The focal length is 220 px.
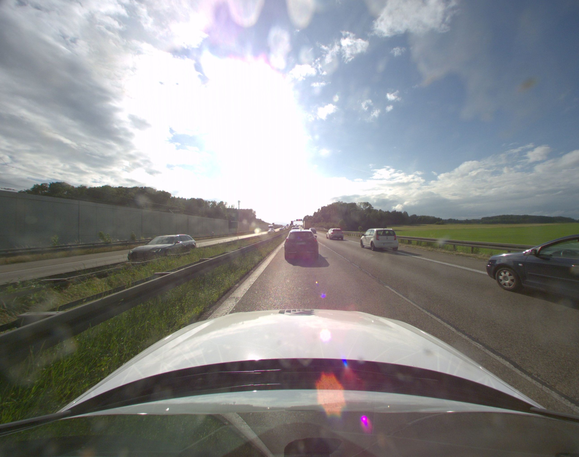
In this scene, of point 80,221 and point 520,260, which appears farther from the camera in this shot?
point 80,221

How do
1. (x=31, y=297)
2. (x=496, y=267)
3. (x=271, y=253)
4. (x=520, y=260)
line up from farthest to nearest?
1. (x=271, y=253)
2. (x=496, y=267)
3. (x=520, y=260)
4. (x=31, y=297)

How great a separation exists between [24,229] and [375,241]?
30.6m

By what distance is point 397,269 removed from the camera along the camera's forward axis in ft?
25.0

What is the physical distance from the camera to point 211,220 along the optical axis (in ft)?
207

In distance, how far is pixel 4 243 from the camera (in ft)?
61.0

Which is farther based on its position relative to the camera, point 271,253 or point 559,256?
point 271,253

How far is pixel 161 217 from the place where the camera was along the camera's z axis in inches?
1581

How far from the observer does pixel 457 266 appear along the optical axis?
8125 mm

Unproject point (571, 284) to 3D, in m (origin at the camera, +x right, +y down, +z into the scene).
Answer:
(5.04, 1.02, 3.93)

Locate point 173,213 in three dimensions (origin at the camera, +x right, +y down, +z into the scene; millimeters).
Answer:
(-24455, -2767, 43925)

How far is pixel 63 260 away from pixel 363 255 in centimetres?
1990

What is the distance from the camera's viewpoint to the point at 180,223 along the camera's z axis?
46.5 metres

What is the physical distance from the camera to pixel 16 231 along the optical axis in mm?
19407

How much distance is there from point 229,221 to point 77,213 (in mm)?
41790

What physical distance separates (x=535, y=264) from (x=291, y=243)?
807cm

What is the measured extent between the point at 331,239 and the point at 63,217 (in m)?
30.1

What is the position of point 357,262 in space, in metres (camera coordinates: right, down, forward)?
(2.77, 1.52, 9.32)

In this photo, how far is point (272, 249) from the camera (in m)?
15.3

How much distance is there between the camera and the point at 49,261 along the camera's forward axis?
14.8 meters

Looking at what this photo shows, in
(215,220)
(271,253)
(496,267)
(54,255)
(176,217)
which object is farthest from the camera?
(215,220)

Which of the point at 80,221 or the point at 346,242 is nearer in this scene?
the point at 346,242

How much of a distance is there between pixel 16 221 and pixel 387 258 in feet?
101
